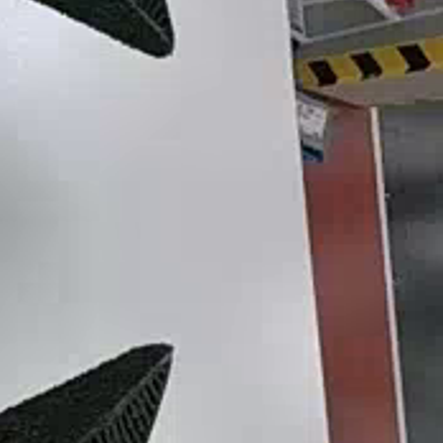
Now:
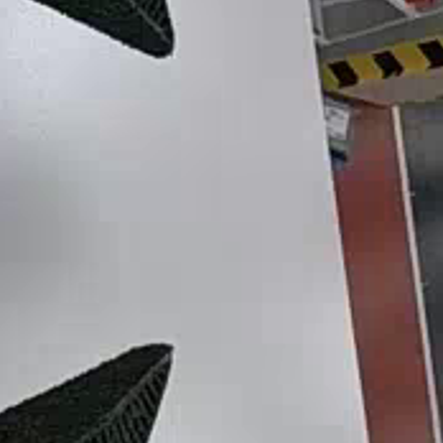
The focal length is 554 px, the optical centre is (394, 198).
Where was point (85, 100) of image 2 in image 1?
[66, 91]
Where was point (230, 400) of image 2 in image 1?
[193, 381]
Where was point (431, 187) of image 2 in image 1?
[406, 189]
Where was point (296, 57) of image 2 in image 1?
[271, 57]
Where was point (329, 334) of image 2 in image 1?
[293, 324]
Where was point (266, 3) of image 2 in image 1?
[244, 5]
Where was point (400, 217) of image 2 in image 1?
[374, 218]
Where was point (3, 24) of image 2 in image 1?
out of view
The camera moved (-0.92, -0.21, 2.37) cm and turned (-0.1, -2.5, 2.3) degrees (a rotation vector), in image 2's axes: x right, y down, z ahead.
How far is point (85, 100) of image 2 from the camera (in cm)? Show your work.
Same point in image 1: (66, 91)
Lens distortion: small
Corrected for the turn = (66, 91) rotated by (0.1, 2.5, -2.3) degrees = (94, 105)
Parallax in x = 94 - 85 = 9 px, too small to triangulate
Estimated depth ≈ 26.5 cm
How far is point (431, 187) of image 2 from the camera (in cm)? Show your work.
Same point in image 1: (406, 189)
Lens distortion: small
Corrected for the turn = (406, 189) rotated by (0.1, 2.5, -2.3) degrees = (430, 187)
Parallax in x = 430 - 431 = -1 px, too small to triangulate
Estimated depth ≈ 372.7 cm
